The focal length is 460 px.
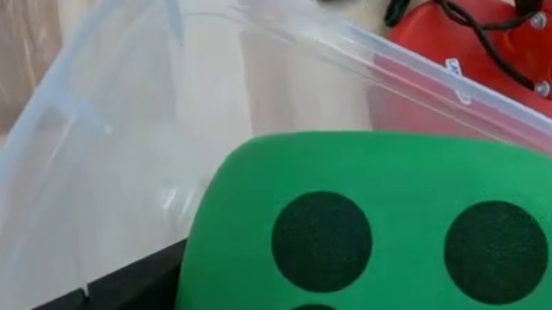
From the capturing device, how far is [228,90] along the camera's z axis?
11.04 inches

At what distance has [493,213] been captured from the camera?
0.067 m

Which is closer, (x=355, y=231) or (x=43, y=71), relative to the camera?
(x=355, y=231)

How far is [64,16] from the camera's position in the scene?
0.910ft

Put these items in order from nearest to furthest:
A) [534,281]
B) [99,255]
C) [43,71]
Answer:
1. [534,281]
2. [99,255]
3. [43,71]

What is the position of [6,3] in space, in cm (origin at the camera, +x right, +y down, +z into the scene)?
(-14.4, -8.2, 27.4)

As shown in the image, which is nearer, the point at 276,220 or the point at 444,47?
the point at 276,220

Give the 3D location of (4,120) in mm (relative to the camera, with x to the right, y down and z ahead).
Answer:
(-138, -17, 258)

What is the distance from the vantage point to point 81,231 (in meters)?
0.249

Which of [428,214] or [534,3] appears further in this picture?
[534,3]

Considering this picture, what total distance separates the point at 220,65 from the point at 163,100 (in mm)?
40

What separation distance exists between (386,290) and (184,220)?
0.663 feet

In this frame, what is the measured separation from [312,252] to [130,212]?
0.203m

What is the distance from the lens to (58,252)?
9.66 inches

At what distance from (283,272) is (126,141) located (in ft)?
0.696

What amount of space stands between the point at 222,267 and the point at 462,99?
9.6cm

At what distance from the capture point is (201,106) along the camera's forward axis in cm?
27.5

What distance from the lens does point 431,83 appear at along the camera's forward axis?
5.27 inches

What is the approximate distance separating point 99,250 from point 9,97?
93 mm

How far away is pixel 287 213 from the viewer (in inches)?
2.82

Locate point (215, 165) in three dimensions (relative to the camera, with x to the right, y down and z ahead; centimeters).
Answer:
(-3.3, 0.6, 26.8)

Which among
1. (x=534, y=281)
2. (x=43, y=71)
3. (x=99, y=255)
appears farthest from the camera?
(x=43, y=71)

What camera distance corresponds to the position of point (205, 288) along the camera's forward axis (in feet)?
0.240
